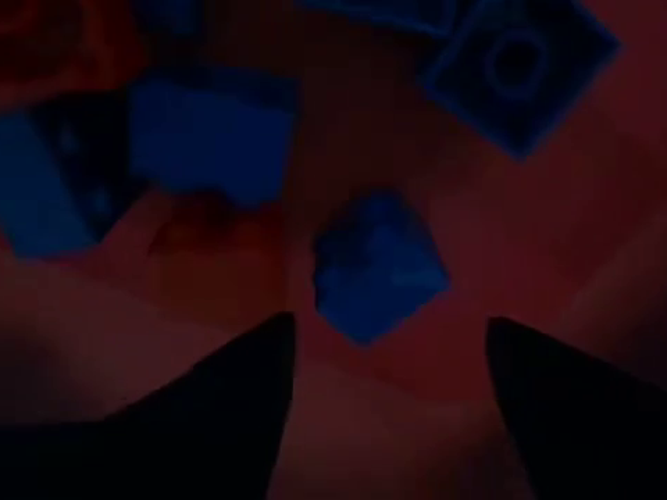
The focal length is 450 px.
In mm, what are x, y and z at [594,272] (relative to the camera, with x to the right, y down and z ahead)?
(88, 8, 148)

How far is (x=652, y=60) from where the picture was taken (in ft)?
0.383

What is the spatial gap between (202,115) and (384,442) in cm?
15.3

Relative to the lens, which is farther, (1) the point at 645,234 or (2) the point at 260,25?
(1) the point at 645,234

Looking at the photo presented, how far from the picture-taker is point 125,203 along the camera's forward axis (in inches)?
4.65

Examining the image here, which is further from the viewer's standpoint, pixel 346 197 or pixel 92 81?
pixel 346 197

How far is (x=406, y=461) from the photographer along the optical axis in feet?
0.641

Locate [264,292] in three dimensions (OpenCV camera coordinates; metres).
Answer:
(-0.017, 0.010, 0.112)

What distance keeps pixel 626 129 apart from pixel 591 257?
0.138 ft

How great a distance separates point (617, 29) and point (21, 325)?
0.205m

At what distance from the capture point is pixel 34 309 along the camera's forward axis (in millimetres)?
156

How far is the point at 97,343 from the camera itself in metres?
0.164

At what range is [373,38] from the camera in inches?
4.47

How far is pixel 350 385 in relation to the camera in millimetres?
172

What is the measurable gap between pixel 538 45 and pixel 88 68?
87mm

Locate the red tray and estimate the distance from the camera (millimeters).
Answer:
(628, 264), 147 millimeters

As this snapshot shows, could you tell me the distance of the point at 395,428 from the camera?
0.605 ft

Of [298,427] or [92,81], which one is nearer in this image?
[92,81]
